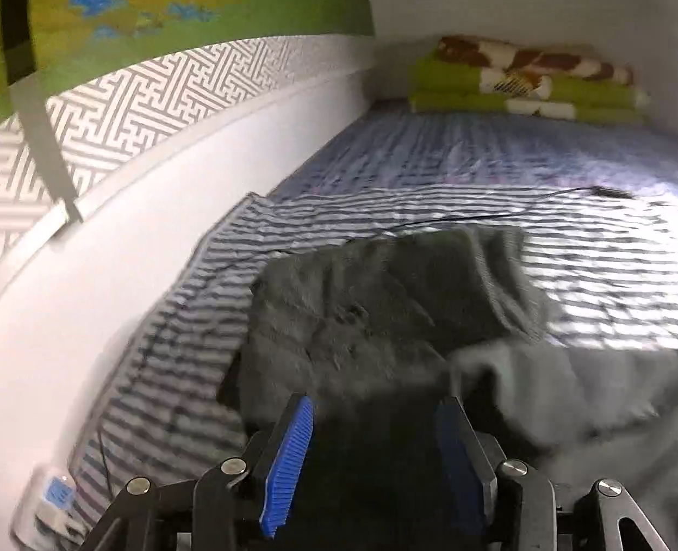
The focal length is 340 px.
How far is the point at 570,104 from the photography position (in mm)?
836

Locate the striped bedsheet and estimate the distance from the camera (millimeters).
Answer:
(617, 270), 277 millimeters

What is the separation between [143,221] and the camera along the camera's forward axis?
469 millimetres

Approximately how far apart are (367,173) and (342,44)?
739 mm

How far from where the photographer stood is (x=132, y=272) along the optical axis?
45.4 cm

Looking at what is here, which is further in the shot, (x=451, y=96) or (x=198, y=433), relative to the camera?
(x=451, y=96)

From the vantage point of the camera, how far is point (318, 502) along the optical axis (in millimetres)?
176

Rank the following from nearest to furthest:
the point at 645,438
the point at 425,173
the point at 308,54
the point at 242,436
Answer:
the point at 645,438 < the point at 242,436 < the point at 425,173 < the point at 308,54

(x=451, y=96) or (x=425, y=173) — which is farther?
(x=451, y=96)

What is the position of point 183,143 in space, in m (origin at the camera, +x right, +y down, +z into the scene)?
(-0.272, -0.232, 0.505)

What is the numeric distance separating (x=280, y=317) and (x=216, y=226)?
378 millimetres

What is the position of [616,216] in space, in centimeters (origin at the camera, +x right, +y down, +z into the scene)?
(37.5, -9.3, 33.8)

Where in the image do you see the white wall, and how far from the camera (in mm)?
[101, 281], 399 mm

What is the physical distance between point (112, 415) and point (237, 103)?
1.951 ft

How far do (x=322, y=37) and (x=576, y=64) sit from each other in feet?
2.832

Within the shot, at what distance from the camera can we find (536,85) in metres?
0.869

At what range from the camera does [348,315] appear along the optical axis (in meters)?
0.275

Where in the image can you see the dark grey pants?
[373,303]

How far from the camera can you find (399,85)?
132.8cm

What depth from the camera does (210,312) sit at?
38.3cm
